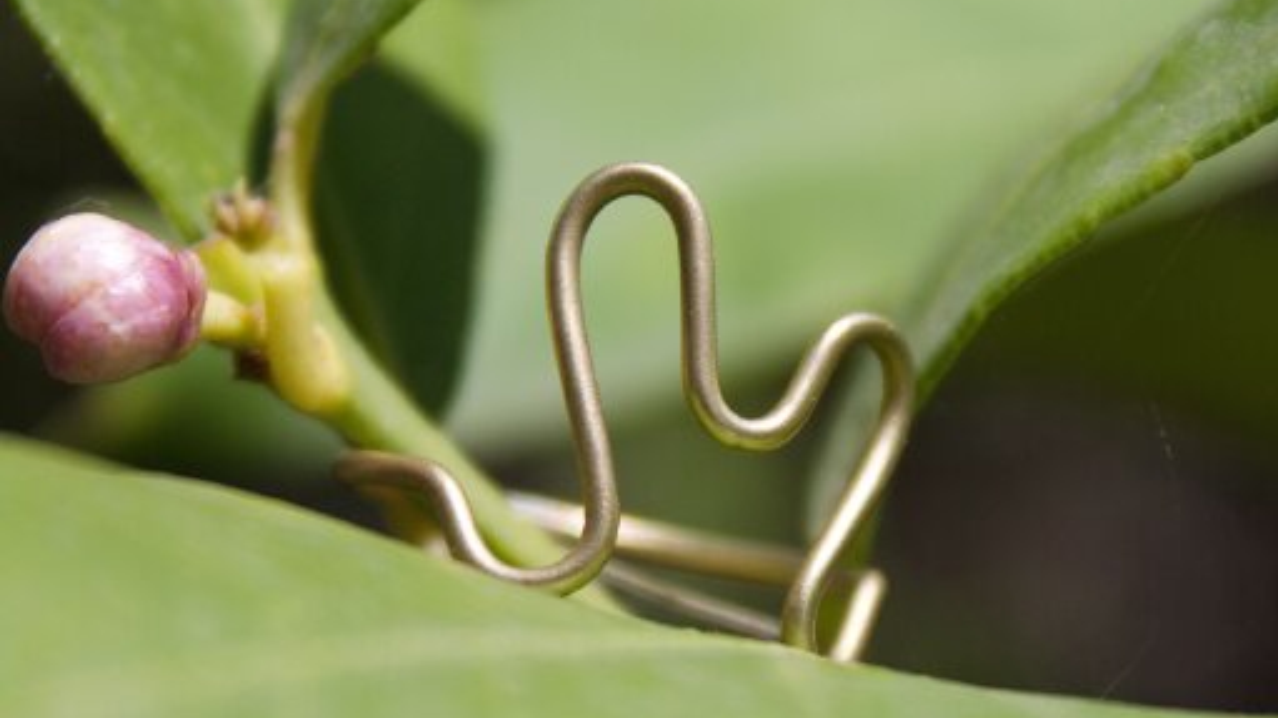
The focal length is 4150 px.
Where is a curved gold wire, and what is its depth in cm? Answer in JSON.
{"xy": [709, 414], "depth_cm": 16.1}
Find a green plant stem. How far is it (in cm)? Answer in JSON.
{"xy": [428, 441], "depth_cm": 16.7}
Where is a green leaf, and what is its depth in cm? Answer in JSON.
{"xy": [1231, 63], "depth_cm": 15.6}
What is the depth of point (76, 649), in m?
0.123
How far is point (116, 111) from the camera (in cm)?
17.1
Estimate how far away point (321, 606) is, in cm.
13.0
